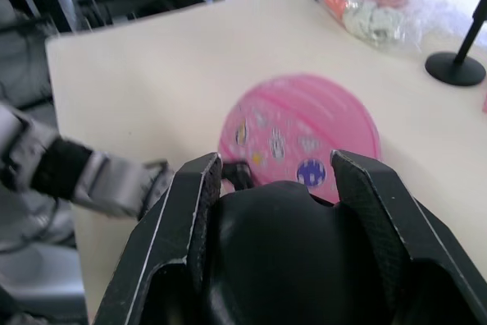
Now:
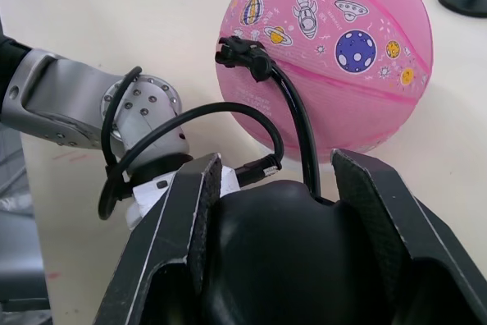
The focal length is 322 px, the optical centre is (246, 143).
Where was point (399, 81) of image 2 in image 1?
hidden
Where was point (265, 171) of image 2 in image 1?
hidden
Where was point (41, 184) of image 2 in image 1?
[87, 235]
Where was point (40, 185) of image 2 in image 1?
[87, 235]
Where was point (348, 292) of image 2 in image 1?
on the gripper
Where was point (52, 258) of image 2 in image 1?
[95, 295]
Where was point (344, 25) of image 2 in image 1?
[307, 145]
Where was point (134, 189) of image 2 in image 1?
hidden
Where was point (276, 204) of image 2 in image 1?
on the gripper
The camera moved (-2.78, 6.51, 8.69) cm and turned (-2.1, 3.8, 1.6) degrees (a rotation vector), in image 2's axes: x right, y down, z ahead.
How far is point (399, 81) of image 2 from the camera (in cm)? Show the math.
Match in image 1: hidden, so can't triangulate
Estimated depth ≈ 21.9 cm
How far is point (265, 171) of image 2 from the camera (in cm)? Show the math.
Match in image 1: hidden, so can't triangulate
Estimated depth ≈ 20.7 cm
